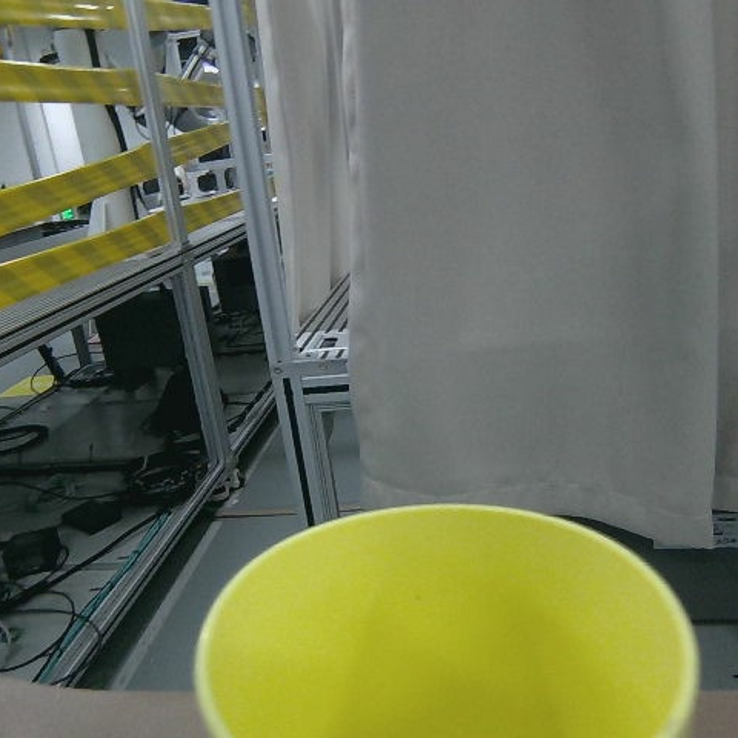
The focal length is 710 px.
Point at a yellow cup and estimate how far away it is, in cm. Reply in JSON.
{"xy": [431, 621], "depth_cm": 14.7}
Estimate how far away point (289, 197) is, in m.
1.003
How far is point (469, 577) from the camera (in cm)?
14.5
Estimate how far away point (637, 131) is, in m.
0.738
